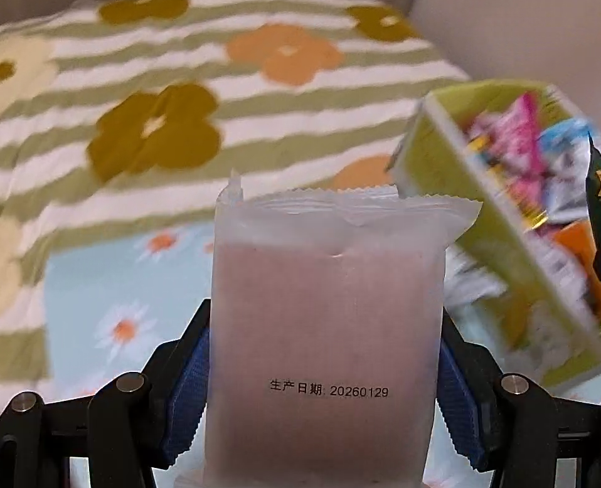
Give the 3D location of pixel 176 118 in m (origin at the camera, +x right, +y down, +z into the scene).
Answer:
(-0.240, -0.236, 0.686)

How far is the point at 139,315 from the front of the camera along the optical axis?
1.008 ft

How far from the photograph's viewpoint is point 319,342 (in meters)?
0.09

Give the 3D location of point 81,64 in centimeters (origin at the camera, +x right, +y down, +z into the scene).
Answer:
(-52.5, -40.6, 73.4)

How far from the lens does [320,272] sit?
98 mm

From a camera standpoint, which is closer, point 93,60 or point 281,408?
point 281,408

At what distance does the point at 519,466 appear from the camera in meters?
0.05

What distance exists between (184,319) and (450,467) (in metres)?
0.26

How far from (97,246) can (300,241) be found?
320mm

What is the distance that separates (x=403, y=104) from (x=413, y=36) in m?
0.38

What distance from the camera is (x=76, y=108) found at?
2.173ft

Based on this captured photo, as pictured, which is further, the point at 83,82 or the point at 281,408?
the point at 83,82

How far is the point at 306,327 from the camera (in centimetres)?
9.5

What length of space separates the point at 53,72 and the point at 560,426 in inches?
39.26

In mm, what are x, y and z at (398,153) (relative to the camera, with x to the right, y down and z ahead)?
(108, -98, 407)

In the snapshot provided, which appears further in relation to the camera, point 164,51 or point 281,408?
point 164,51

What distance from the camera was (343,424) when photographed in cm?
9.1

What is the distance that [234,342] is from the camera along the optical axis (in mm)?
96

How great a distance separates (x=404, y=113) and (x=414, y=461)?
82.9 cm

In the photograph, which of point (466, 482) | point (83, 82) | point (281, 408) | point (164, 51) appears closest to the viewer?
point (281, 408)

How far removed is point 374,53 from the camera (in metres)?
0.94

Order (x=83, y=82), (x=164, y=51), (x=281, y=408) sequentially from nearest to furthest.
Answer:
(x=281, y=408) → (x=83, y=82) → (x=164, y=51)

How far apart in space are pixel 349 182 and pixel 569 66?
746 millimetres
